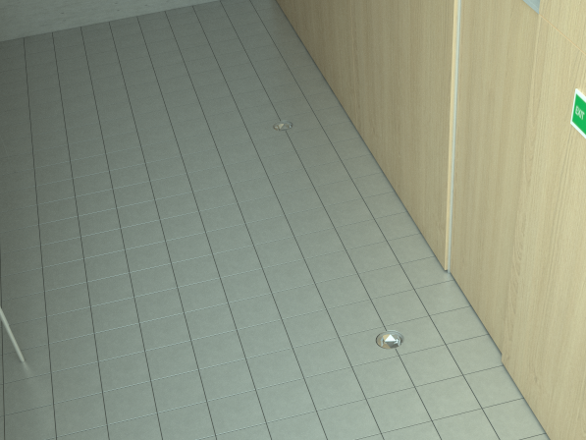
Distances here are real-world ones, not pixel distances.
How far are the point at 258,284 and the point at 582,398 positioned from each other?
2.77 metres

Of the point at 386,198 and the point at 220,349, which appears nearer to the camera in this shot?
the point at 220,349

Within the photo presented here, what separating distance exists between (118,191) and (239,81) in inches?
83.9

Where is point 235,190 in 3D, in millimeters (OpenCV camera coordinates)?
(-480, -222, 7508)

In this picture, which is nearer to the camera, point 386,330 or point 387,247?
point 386,330

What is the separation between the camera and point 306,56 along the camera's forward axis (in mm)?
9586

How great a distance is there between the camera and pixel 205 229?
704cm

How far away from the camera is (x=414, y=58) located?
619 centimetres

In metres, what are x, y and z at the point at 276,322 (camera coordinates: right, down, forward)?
(-0.12, 0.68, 5.94)

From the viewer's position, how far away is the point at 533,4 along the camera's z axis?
14.4 feet

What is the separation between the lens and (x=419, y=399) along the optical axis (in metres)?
5.13

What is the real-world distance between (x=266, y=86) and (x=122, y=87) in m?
1.49

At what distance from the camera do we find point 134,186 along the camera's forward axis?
773 cm

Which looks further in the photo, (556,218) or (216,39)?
(216,39)

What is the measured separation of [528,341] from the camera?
485cm

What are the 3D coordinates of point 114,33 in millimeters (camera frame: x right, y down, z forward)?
(-1963, -1910, 10622)

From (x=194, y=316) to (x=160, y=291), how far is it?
439mm

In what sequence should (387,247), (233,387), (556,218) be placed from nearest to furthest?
(556,218) → (233,387) → (387,247)

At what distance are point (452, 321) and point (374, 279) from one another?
0.74 metres

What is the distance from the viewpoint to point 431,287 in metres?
6.09

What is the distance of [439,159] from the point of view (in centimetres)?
599

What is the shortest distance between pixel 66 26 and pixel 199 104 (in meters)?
2.74

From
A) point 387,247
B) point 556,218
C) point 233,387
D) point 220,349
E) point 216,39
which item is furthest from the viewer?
point 216,39
